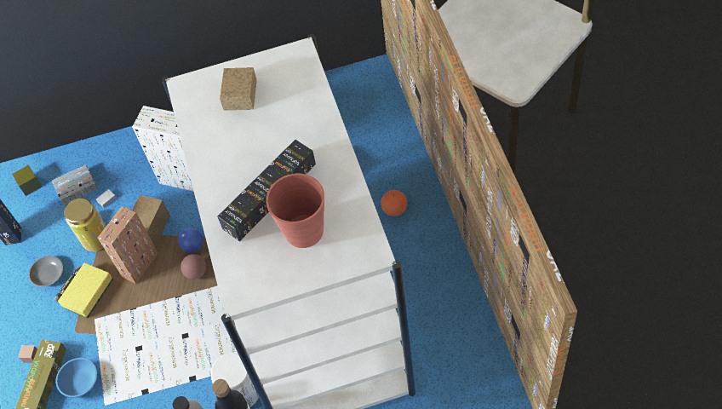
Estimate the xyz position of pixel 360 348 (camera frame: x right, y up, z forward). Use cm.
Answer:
(-0.1, -26.2, 175.4)

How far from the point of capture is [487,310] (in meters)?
2.085

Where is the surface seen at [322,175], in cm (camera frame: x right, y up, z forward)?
(-6.6, 5.0, 163.8)

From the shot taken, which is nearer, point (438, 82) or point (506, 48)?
point (438, 82)

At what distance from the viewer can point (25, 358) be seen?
209.2 centimetres

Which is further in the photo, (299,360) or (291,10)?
(291,10)

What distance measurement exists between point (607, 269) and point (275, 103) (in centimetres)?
168.7

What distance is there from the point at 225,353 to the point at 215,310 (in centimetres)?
10.7

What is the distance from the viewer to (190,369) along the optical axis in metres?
2.073

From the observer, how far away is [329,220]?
158.9 centimetres

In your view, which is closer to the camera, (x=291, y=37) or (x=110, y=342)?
(x=110, y=342)

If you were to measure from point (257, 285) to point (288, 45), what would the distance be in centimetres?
50.1

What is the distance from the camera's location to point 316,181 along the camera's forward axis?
1511mm

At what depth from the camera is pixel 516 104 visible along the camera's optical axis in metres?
2.900

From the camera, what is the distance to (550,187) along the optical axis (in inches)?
128.40

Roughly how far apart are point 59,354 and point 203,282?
346 mm

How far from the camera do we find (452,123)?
1923 mm
